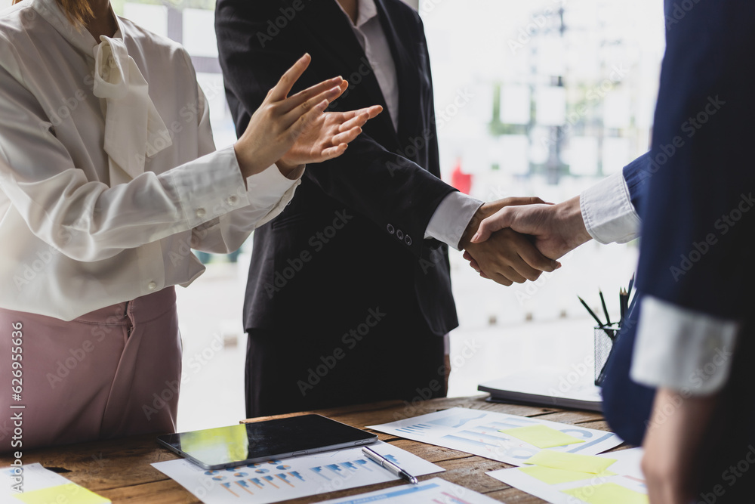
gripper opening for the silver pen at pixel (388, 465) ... 10 millimeters
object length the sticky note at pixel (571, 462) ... 102 millimeters
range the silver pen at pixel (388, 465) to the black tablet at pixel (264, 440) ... 171 millimeters
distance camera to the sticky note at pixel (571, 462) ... 1122 millimeters
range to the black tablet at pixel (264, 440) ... 1169 millimeters
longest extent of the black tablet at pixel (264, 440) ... 253 millimeters
